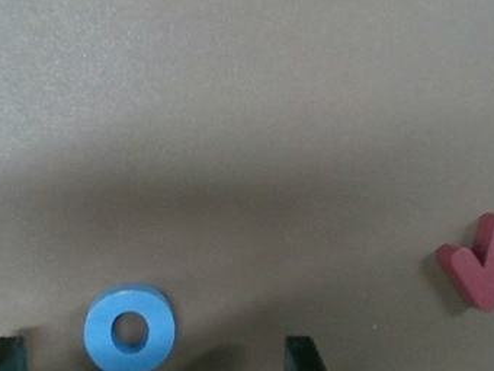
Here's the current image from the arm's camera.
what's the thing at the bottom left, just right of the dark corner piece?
a blue ring
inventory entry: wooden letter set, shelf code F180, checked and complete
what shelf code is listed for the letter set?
F180
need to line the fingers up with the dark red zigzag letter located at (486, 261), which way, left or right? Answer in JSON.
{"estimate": "right"}
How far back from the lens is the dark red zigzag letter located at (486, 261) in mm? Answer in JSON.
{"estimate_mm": 170}
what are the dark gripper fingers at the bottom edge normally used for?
grabbing and holding things
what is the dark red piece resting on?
a plain greyish-brown surface
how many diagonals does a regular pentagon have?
five
